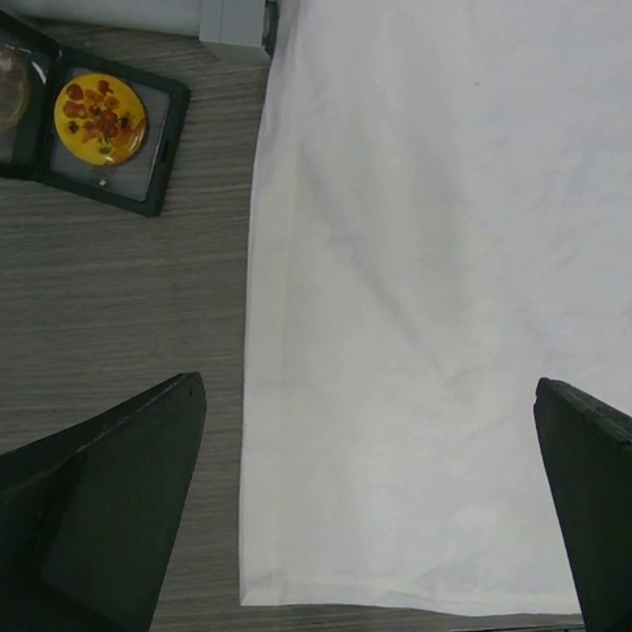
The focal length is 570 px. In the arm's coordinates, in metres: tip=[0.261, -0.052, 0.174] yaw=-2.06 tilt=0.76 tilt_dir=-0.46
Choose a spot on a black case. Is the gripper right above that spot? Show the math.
Black case: pixel (38, 150)
Where the gripper would land: (378, 320)
Gap right in the image ≈ -0.172 m
Gap up in the image ≈ 0.087 m
Image right, in the arm's axes = (cos(yaw), sin(yaw)) = (cos(-2.06), sin(-2.06)) = (-0.470, -0.883)
Image up, in the arm's axes = (-sin(yaw), cos(yaw)) = (0.883, -0.470)
Move = gap right · image right + gap up · image up = -0.172 · (-0.470, -0.883) + 0.087 · (0.883, -0.470) = (0.158, 0.111) m
New position = tip + move = (0.261, -0.052) + (0.158, 0.111) = (0.419, 0.059) m
Length of the move = √(0.158² + 0.111²) = 0.193 m
Lined up (within 0.02 m)? 0.193 ≥ 0.02, so no
